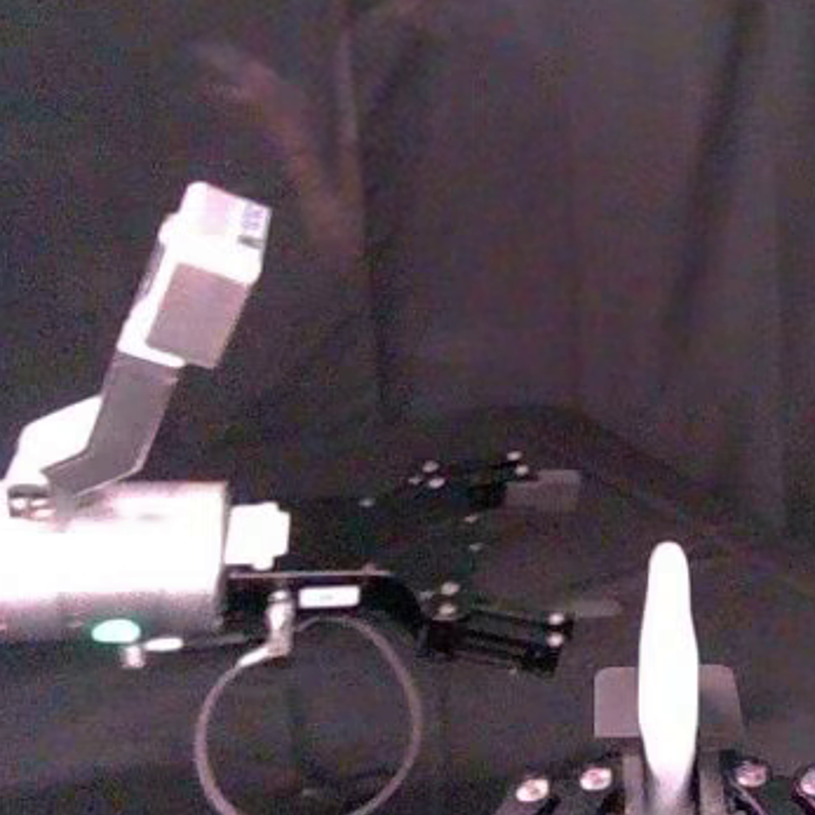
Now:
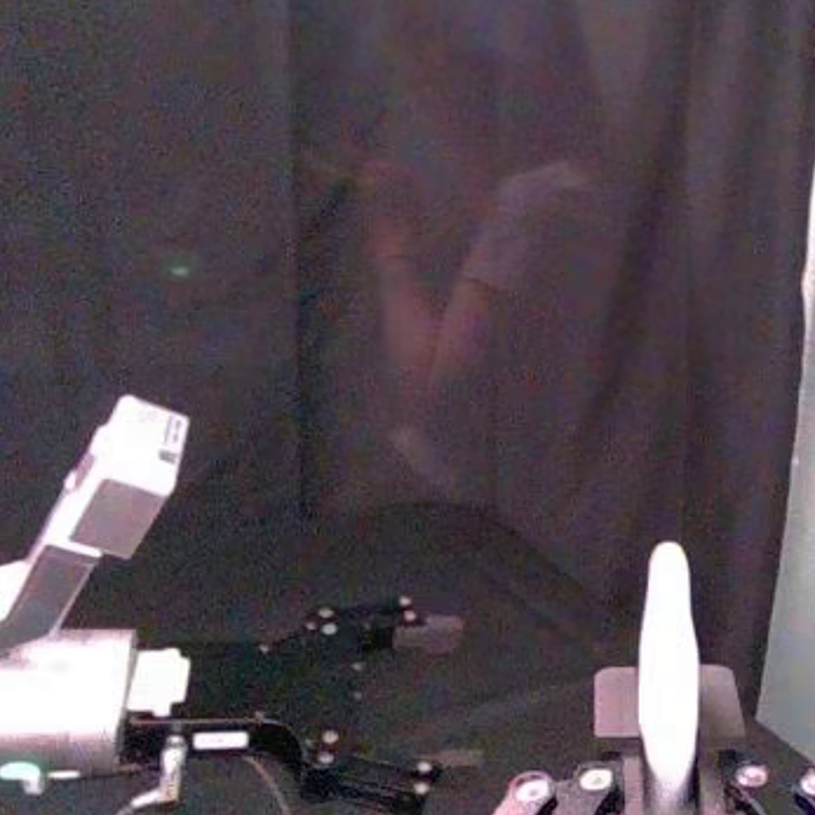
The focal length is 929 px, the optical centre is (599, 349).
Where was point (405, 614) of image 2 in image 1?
[515, 468]
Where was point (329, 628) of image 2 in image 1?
[436, 482]
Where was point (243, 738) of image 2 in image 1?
[353, 594]
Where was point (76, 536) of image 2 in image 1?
[152, 340]
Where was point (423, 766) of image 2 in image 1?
[555, 618]
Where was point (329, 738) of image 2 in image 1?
[449, 589]
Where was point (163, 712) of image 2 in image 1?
[264, 566]
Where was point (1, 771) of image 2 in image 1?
[96, 631]
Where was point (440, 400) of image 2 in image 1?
[518, 294]
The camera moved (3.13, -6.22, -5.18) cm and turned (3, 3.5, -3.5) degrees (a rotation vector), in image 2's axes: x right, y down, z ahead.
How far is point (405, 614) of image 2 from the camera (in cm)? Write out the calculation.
Same point in image 1: (515, 468)
Lens distortion: small
Corrected for the turn = (515, 468) rotated by (-3, -3.5, 3.5) degrees = (448, 512)
Disparity in y = 512 - 614 = -102 px
Pixels from centre = 512 - 349 = 163 px
Depth = (focal length · move down - pixels from centre · move ahead) / disparity = (929 · (-6.22) - 163 · (-5.18)) / (-102) = (-5778.38 - (-844.34)) / (-102) = -4934.04 / (-102) = 48.4 cm
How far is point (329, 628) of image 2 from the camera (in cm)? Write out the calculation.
Same point in image 1: (436, 482)
Lens distortion: small
Corrected for the turn = (436, 482) rotated by (-3, -3.5, 3.5) degrees = (366, 522)
Disparity in y = 522 - 628 = -106 px
Pixels from centre = 522 - 349 = 173 px
Depth = (focal length · move down - pixels from centre · move ahead) / disparity = (929 · (-6.22) - 173 · (-5.18)) / (-106) = (-5778.38 - (-896.14)) / (-106) = -4882.24 / (-106) = 46.1 cm
